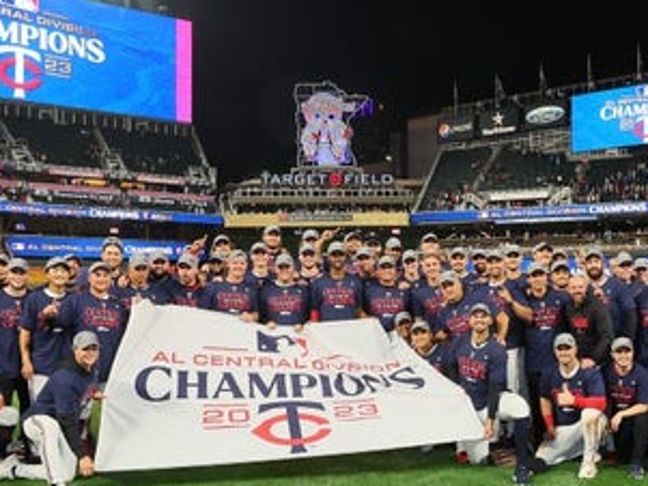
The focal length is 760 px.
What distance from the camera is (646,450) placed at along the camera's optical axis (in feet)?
24.3

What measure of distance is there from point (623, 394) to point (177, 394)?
428cm

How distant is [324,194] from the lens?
2403 inches

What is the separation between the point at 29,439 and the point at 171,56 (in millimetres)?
55576

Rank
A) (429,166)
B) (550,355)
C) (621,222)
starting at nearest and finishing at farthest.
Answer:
(550,355) → (621,222) → (429,166)

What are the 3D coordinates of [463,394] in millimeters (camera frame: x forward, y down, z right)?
(7456, 1518, 1414)

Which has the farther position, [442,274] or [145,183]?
[145,183]

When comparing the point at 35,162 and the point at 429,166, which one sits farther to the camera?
the point at 429,166

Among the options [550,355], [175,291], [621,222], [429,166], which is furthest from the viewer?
[429,166]

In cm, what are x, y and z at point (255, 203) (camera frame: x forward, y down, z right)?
(6159, -314, -528)

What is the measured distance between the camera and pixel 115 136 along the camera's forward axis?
64.8 meters

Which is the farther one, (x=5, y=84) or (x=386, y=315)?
(x=5, y=84)

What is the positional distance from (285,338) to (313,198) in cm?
5306

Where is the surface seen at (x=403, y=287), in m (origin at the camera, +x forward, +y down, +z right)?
(9.55, 0.56, 1.03)

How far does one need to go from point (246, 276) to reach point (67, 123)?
192ft

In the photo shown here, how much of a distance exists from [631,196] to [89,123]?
4299cm

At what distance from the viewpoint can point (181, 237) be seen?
62077 millimetres

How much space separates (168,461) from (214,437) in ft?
1.47

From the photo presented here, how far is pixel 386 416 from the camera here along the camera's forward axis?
736 cm

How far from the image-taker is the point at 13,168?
186ft

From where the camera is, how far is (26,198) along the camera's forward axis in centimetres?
5400

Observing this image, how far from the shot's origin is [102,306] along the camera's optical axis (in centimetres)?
825

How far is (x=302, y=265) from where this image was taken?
32.3ft
